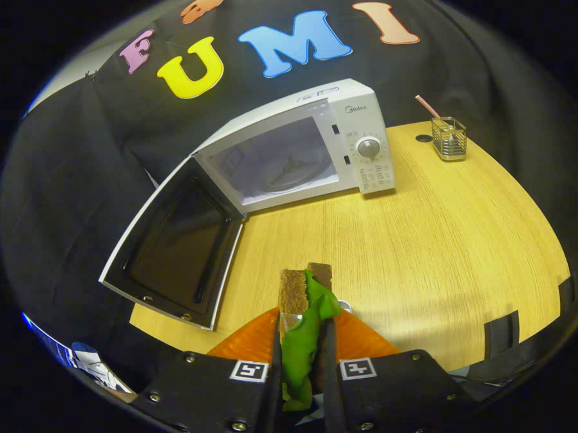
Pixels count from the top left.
Query: In this photo, does the striped straw at pixel column 427, row 106 lie less than 220 millimetres from the point the shot was taken from? (yes/no)
Result: no
Query: In this photo, does the surface at column 342, row 270 lie less than 600 millimetres from the point the shot was taken from? (yes/no)
Result: yes
Query: In this photo, does the wooden table at pixel column 433, row 243 lie less than 500 millimetres from the point the shot was taken from? (yes/no)
Result: yes
Query: In this photo, does the round turntable at pixel column 289, row 173 lie less than 1100 millimetres from the point the shot was taken from? (yes/no)
Result: yes
Query: In this photo, does the surface at column 422, row 251 lie less than 530 millimetres from the point the shot was taken from? (yes/no)
Result: yes
